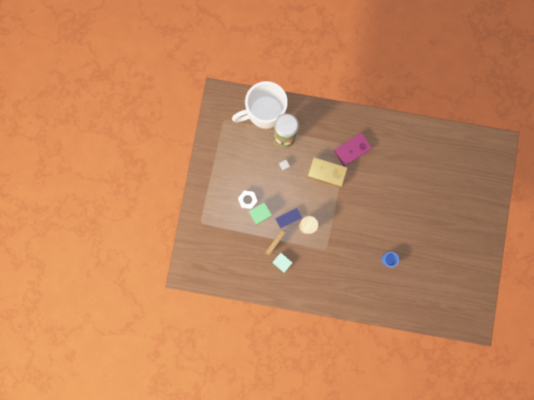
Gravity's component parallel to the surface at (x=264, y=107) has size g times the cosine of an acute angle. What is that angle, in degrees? 90
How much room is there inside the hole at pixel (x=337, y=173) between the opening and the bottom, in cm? 1.2
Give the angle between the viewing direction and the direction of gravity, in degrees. 5
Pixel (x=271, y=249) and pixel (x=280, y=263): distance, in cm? 4.7
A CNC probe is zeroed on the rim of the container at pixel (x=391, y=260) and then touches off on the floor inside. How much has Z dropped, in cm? 2.9
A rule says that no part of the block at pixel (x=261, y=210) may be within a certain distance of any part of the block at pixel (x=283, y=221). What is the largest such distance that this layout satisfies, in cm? 1.1
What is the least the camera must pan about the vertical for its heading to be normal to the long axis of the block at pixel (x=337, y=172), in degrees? 17
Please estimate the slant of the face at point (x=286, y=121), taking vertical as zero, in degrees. 90
